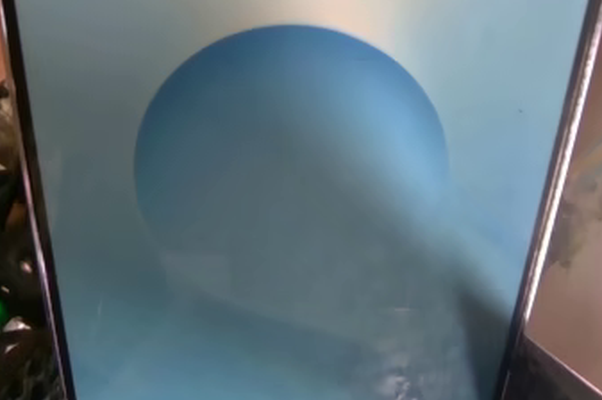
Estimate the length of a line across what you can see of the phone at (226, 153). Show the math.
Actual span ~ 6.9 cm
Edge pixels: (24, 153), (565, 153)
Span in pixels = 565 - 24 = 541 px
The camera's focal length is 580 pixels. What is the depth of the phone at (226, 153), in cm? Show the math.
Distance from the camera = focal length * actual span / span in pixels = 580 * 6.9 / 541 = 7.4 cm
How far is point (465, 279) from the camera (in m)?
0.08
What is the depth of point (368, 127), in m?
0.07
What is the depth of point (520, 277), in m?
0.08
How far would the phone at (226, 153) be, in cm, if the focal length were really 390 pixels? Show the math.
Distance from the camera = focal length * actual span / span in pixels = 390 * 6.9 / 541 = 5.0 cm
